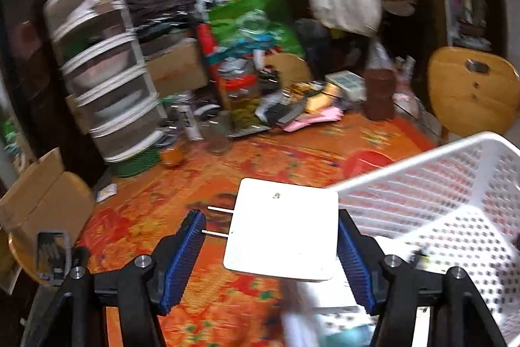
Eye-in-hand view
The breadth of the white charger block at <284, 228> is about 0.048 m.
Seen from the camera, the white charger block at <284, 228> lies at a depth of 0.102 m.
